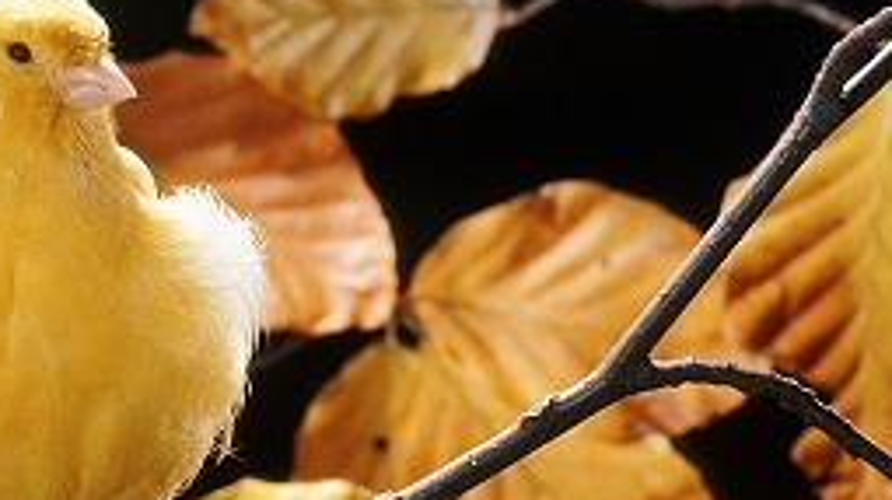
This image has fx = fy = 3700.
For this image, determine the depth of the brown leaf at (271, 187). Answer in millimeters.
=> approximately 533 millimeters
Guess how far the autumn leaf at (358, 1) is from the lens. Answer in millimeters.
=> approximately 553 millimeters
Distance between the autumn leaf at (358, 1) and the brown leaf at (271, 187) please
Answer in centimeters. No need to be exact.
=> approximately 4 centimeters
